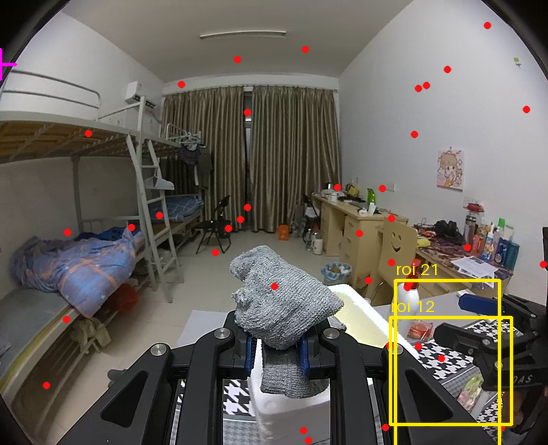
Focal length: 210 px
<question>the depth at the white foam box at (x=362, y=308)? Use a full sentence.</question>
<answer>The camera sees the white foam box at (x=362, y=308) at a depth of 0.26 meters.</answer>
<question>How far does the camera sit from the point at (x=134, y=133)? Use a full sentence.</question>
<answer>The estimated depth of the point at (x=134, y=133) from the camera is 1.28 meters.</answer>
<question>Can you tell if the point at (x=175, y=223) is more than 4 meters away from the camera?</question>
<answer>No.</answer>
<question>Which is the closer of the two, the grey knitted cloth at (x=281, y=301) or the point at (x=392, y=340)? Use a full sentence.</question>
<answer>Comparing the grey knitted cloth at (x=281, y=301) and the point at (x=392, y=340), the smaller distance from the camera belongs to the grey knitted cloth at (x=281, y=301).</answer>
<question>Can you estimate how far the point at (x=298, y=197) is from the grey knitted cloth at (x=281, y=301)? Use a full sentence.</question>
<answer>The distance of the grey knitted cloth at (x=281, y=301) from the point at (x=298, y=197) is about 3.73 meters.</answer>
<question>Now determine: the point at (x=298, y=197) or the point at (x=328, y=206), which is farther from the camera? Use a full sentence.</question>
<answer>Between the point at (x=298, y=197) and the point at (x=328, y=206), the more distant from the lens is the point at (x=298, y=197).</answer>
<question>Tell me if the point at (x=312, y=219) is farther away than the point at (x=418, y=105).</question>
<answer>Yes.</answer>
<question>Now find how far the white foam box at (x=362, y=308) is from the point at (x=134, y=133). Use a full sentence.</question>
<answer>The direct distance between the point at (x=134, y=133) and the white foam box at (x=362, y=308) works out to 1.90 meters.</answer>
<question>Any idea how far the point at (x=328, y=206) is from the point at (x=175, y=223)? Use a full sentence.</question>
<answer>The direct distance between the point at (x=328, y=206) and the point at (x=175, y=223) works out to 2.05 meters.</answer>
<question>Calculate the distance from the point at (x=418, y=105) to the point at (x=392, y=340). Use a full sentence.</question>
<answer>The actual distance between the point at (x=418, y=105) and the point at (x=392, y=340) is close to 2.12 meters.</answer>
